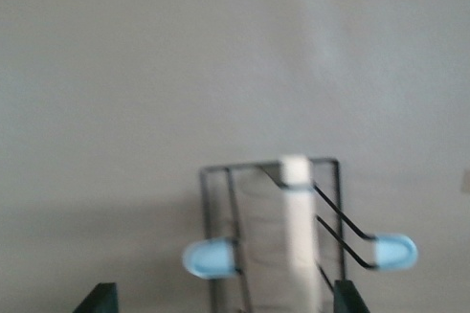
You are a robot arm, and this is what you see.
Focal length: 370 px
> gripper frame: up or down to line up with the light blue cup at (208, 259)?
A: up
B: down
B
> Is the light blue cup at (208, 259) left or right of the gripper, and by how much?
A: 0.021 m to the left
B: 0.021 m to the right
A
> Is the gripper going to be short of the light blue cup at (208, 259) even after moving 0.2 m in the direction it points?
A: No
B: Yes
A
